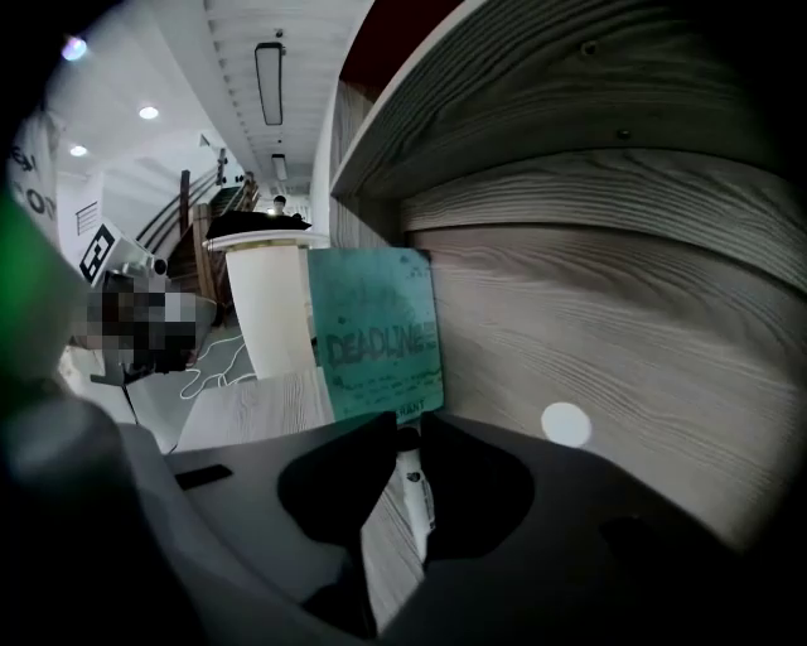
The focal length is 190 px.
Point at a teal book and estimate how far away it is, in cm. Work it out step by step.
Location: (376, 333)
Edge pixels: (315, 338), (437, 326)
Apparent size = √((437 - 315)² + (338 - 326)²) = 123 px
True size ≈ 16.7 cm
Depth = focal length · true size / apparent size = 190 · 16.7 / 123 = 25.8 cm
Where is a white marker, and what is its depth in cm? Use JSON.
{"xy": [411, 486], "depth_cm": 9.5}
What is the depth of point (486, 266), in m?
0.189
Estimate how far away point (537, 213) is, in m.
0.122
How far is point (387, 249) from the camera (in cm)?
24.4
